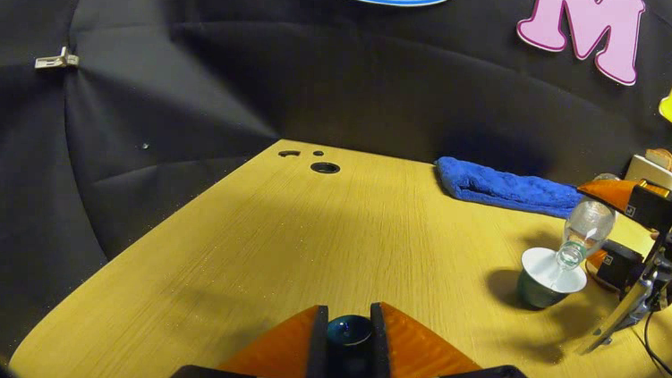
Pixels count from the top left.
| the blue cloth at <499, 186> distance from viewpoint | 491 millimeters |
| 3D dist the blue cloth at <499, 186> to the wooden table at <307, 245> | 401 millimeters |
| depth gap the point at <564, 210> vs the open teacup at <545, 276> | 201 millimeters |
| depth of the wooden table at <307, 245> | 305 millimeters |
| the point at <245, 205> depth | 367 millimeters |
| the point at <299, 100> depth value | 559 millimeters |
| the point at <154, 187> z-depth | 570 millimeters |
